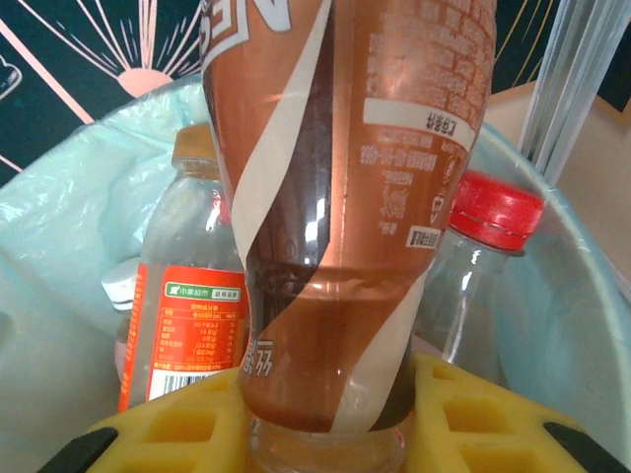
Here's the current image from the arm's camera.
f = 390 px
Towing the brown-labelled bottle at (345, 197) and the orange-labelled bottle at (187, 305) away from the lens together, is the orange-labelled bottle at (187, 305) the trailing one? No
An arm moving in from the image's right side grabs the first object it reaches horizontally. Which is it, the brown-labelled bottle at (345, 197) or the orange-labelled bottle at (187, 305)? The brown-labelled bottle
Which has less clearance from the photo's top edge, the brown-labelled bottle at (345, 197) or the orange-labelled bottle at (187, 305)? The brown-labelled bottle
Setting something down next to the orange-labelled bottle at (187, 305) but not between the brown-labelled bottle at (345, 197) and the orange-labelled bottle at (187, 305), which side of the orange-labelled bottle at (187, 305) should it go, right or left? Left
If the brown-labelled bottle at (345, 197) gets picked up only if it is not closer to the camera than the orange-labelled bottle at (187, 305), does the brown-labelled bottle at (345, 197) get picked up? No
